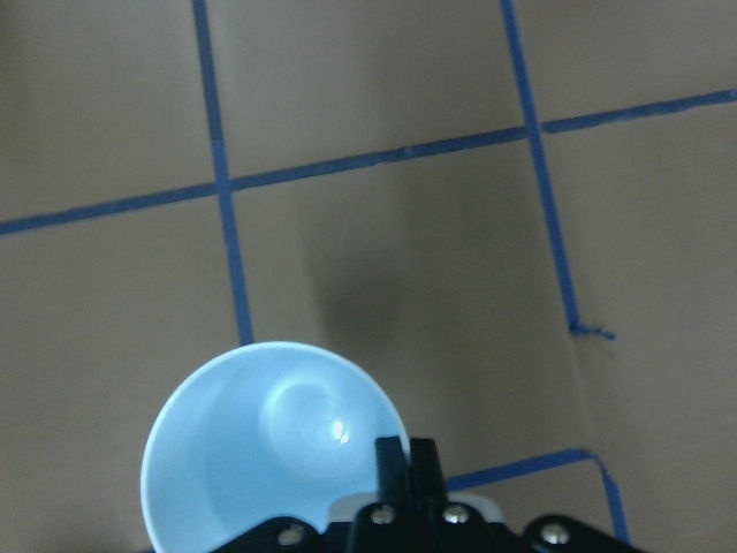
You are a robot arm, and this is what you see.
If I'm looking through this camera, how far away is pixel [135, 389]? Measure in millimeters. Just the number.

379

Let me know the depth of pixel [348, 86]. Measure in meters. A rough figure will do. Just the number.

0.42

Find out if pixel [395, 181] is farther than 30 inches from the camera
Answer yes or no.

No

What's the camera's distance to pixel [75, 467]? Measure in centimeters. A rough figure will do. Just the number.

37

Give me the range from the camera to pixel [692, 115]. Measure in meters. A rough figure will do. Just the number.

0.43

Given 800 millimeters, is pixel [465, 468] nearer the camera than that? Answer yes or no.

Yes

